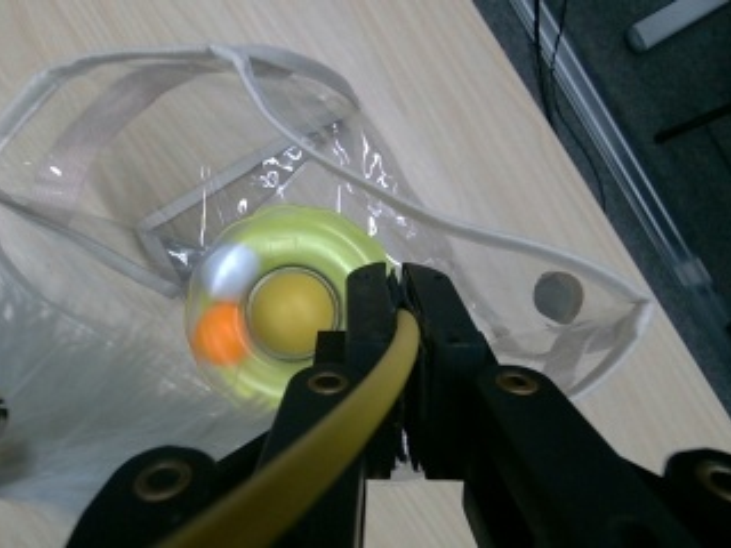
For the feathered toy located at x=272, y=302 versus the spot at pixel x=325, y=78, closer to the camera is the feathered toy located at x=272, y=302.
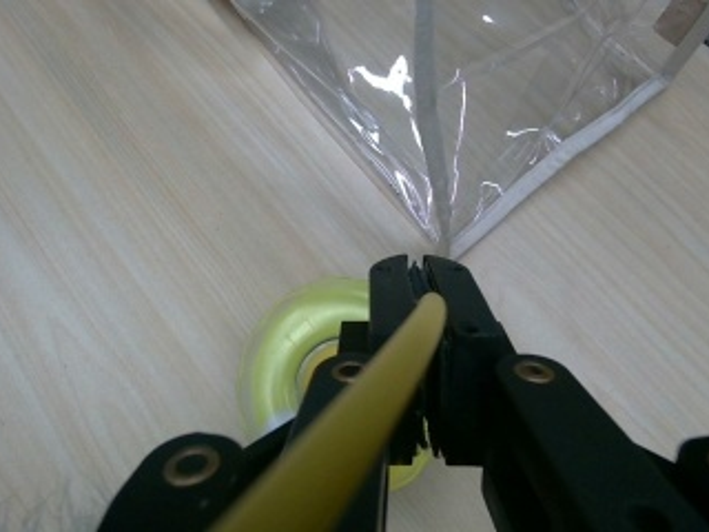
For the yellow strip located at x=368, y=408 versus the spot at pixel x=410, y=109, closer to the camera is the yellow strip located at x=368, y=408.
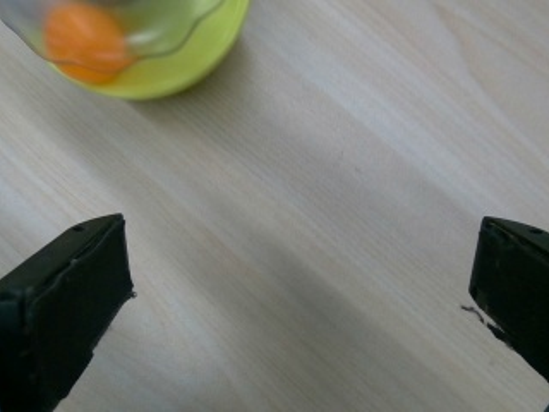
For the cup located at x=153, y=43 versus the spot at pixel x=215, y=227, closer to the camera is the cup located at x=153, y=43.
